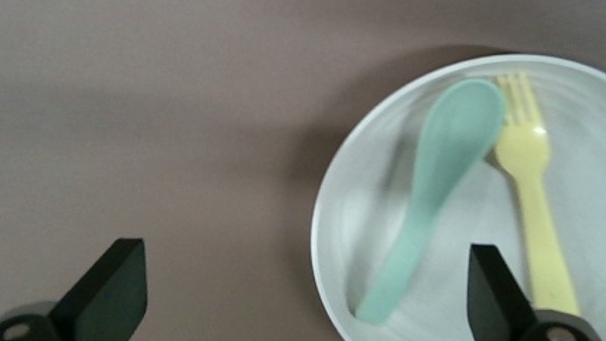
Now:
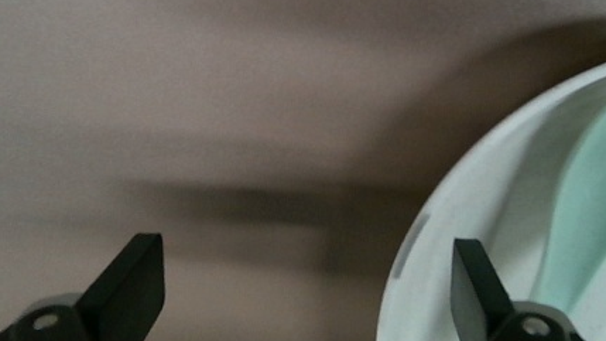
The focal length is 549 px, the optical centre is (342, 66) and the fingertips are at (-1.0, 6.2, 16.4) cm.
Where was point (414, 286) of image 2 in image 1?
[333, 213]
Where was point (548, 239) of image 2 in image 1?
[412, 183]
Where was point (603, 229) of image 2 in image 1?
[448, 175]
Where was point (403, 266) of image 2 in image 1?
[325, 194]
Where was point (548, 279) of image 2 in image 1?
[414, 207]
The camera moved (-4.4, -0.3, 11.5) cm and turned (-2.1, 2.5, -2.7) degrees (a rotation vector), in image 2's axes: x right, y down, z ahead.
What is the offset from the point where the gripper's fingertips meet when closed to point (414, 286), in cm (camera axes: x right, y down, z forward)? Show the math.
In image 1: (333, 213)
Lens distortion: small
Corrected for the turn = (333, 213) rotated by (2.1, -2.5, 2.7) degrees = (303, 191)
Disparity in x = 303 - 414 = -111 px
Pixels from centre = 303 - 342 = -39 px
Depth = (focal length * move right - pixels from centre * move ahead) / disparity = (549 * (-4.4) - (-39) * 11.5) / (-111) = (-2415.6 - (-448.5)) / (-111) = -1967.1 / (-111) = 17.7 cm
Right of the camera = (x - centre x) * depth / focal length = (414 - 342) * 17.7 / 549 = 2.3 cm
Down from the camera = (y - centre y) * depth / focal length = (286 - 66) * 17.7 / 549 = 7.1 cm
Offset = (right, down, depth) - fingertips = (2.3, 7.1, 17.7) - (-1.0, 6.2, 16.4) = (3.3, 0.9, 1.3) cm
Between the fingers? maybe
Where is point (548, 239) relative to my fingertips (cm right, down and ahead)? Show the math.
In image 1: (412, 183)
Lens distortion: small
Corrected for the turn = (412, 183) rotated by (2.1, -2.5, 2.7) degrees = (382, 164)
Disparity in x = 382 - 548 = -166 px
Pixels from centre = 382 - 342 = 40 px
Depth = (focal length * move right - pixels from centre * move ahead) / disparity = (549 * (-4.4) - 40 * 11.5) / (-166) = (-2415.6 - 460) / (-166) = -2875.6 / (-166) = 17.3 cm
Right of the camera = (x - centre x) * depth / focal length = (548 - 342) * 17.3 / 549 = 6.5 cm
Down from the camera = (y - centre y) * depth / focal length = (239 - 66) * 17.3 / 549 = 5.5 cm
Offset = (right, down, depth) - fingertips = (6.5, 5.5, 17.3) - (-1.0, 6.2, 16.4) = (7.5, -0.7, 0.9) cm
Between the fingers? no
